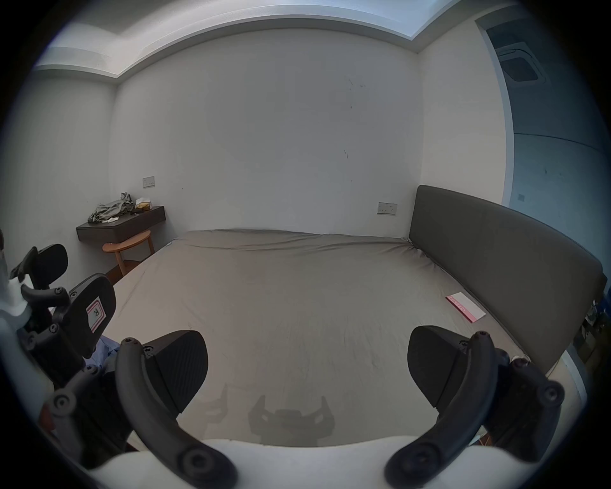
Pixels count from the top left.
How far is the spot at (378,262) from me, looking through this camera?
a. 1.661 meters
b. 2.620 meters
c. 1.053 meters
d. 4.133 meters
c
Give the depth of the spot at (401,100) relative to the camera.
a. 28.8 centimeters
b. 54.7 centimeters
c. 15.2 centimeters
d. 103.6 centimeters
d
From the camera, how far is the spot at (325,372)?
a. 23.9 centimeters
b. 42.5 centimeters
b
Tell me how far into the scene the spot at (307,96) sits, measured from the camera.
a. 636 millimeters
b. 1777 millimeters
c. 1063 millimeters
c
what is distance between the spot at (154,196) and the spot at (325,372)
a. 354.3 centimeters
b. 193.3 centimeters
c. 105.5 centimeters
b
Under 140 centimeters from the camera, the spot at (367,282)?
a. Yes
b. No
a
